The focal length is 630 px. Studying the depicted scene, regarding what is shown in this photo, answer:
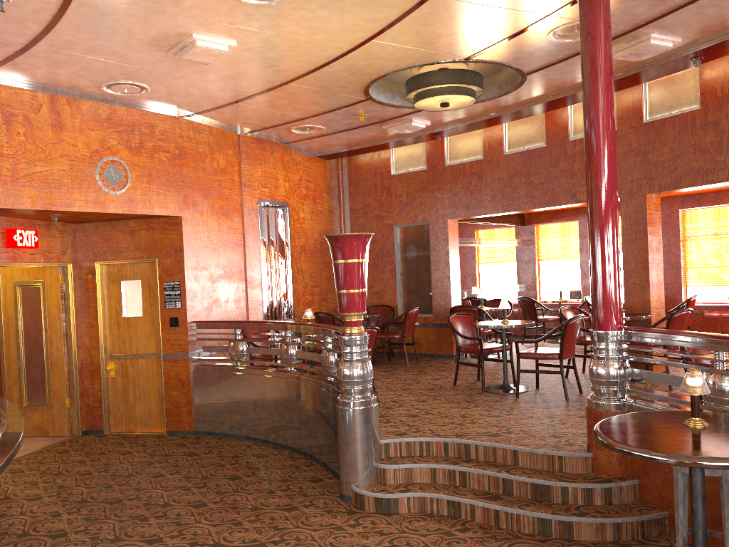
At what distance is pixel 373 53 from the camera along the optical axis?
544cm

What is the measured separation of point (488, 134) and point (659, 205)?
8.41ft

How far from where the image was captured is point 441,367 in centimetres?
855

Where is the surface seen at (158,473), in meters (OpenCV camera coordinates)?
(-1.87, 1.73, 5.72)

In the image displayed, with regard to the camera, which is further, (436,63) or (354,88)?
(354,88)

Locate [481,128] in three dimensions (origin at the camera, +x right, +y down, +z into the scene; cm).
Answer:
(155, -203, 834)

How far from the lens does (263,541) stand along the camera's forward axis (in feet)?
13.5

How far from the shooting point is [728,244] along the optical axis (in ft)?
29.5

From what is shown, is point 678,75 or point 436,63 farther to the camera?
point 678,75

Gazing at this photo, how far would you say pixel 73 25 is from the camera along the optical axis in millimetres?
4549

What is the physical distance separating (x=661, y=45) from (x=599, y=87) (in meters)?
1.64

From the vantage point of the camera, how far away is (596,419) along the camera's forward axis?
14.2 ft

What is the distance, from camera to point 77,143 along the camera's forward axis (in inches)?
242

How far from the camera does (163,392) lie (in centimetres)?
712

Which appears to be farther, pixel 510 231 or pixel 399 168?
pixel 510 231

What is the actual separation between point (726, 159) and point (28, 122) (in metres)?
6.69

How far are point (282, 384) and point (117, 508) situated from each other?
193 centimetres

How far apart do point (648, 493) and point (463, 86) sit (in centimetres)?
404

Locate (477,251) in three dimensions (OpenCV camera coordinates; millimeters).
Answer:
(1823, -504, 10201)

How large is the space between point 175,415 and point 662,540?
5.11m

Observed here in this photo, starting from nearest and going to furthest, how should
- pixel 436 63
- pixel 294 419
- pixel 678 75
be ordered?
pixel 436 63 → pixel 294 419 → pixel 678 75

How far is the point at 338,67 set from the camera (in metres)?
5.75

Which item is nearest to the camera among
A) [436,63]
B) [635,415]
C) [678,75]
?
[635,415]
